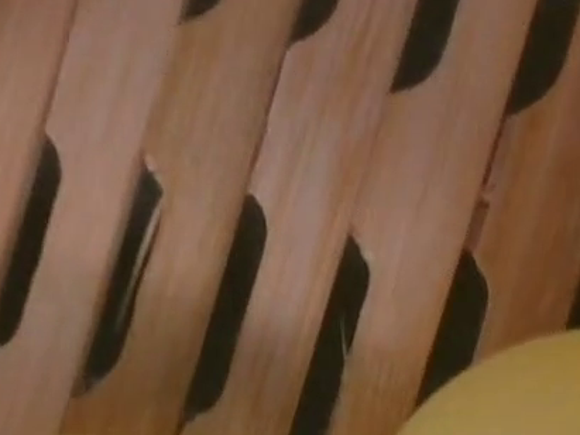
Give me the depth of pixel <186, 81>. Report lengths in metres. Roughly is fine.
0.17 m
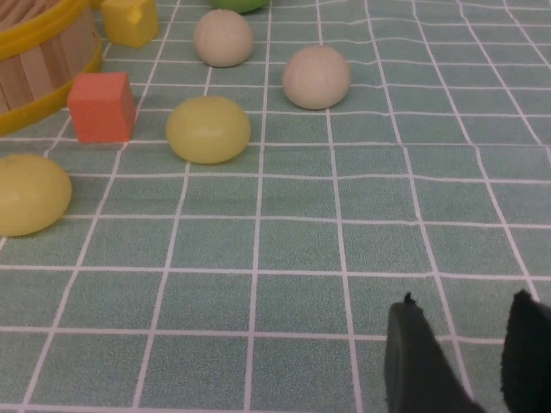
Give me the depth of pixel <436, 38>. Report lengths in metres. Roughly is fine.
0.48 m
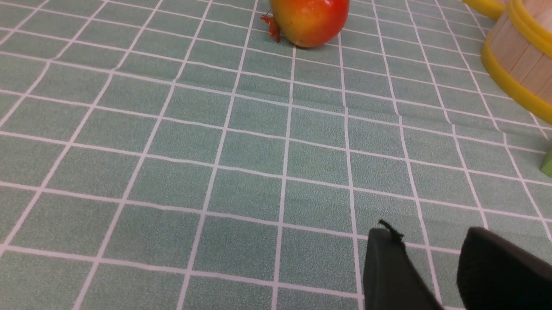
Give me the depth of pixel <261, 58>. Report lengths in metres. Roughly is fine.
0.37 m
